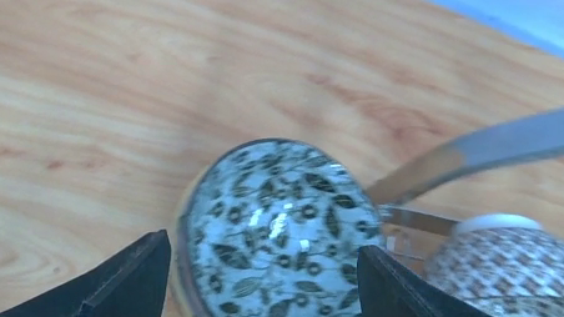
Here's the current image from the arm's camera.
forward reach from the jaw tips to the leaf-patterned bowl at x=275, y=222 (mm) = 92
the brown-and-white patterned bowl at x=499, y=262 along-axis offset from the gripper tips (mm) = 53
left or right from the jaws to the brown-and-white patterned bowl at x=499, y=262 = right
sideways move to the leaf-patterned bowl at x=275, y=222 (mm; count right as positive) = 5
